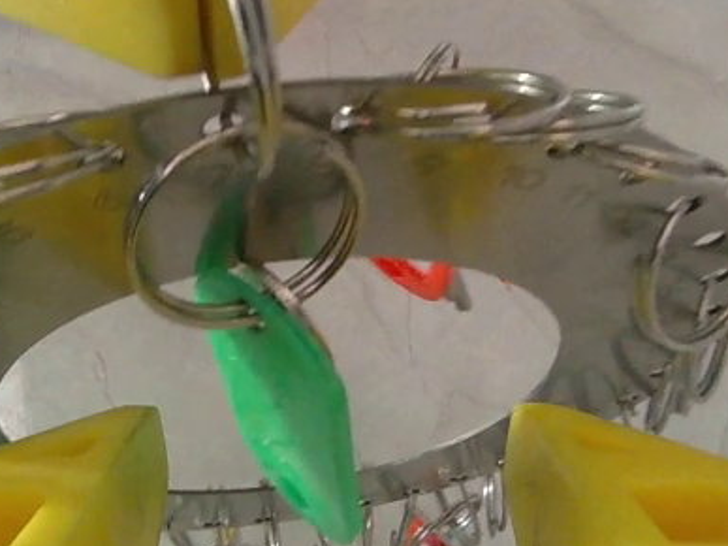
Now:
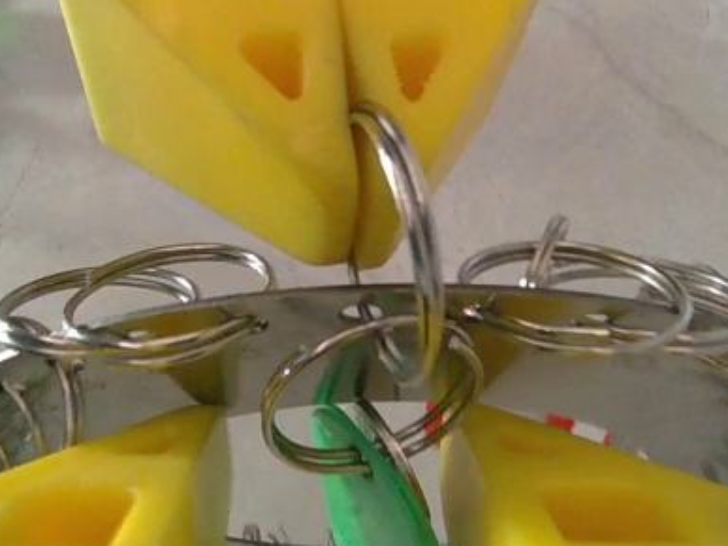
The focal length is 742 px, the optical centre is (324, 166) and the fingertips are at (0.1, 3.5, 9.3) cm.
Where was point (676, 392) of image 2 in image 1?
[570, 218]
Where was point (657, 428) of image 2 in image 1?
[560, 268]
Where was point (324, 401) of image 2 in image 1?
[208, 264]
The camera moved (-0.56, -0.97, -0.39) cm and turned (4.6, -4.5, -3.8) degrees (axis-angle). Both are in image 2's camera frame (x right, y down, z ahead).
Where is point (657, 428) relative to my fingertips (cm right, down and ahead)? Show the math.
Same point in image 1: (560, 268)
Lens distortion: small
Corrected for the turn = (560, 268) rotated by (-4.6, 4.5, 3.8) degrees = (620, 352)
Parallax in y = 352 - 428 = -76 px
Pixels from centre = 352 - 166 = 186 px
Depth = (focal length * move down - pixels from centre * move ahead) / parallax = (742 * (-0.97) - 186 * (-0.39)) / (-76) = (-719.74 - (-72.54)) / (-76) = -647.2 / (-76) = 8.5 cm
Right of the camera = (x - centre x) * depth / focal length = (657 - 324) * 8.5 / 742 = 3.8 cm
Down from the camera = (y - centre y) * depth / focal length = (428 - 166) * 8.5 / 742 = 3.0 cm
Offset = (right, down, depth) - fingertips = (3.8, 3.0, 8.5) - (0.1, 3.5, 9.3) = (3.7, -0.5, -0.8) cm
Between the fingers? maybe
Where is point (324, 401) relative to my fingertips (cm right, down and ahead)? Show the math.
Same point in image 1: (208, 264)
Lens distortion: small
Corrected for the turn = (208, 264) rotated by (-4.6, 4.5, 3.8) degrees = (258, 318)
Parallax in y = 318 - 401 = -83 px
Pixels from centre = 318 - 166 = 152 px
Depth = (focal length * move down - pixels from centre * move ahead) / parallax = (742 * (-0.97) - 152 * (-0.39)) / (-83) = (-719.74 - (-59.28)) / (-83) = -660.46 / (-83) = 8.0 cm
Right of the camera = (x - centre x) * depth / focal length = (324 - 324) * 8.0 / 742 = 0.0 cm
Down from the camera = (y - centre y) * depth / focal length = (401 - 166) * 8.0 / 742 = 2.5 cm
Offset = (right, down, depth) - fingertips = (0.0, 2.5, 8.0) - (0.1, 3.5, 9.3) = (-0.1, -1.0, -1.3) cm
Between the fingers? maybe
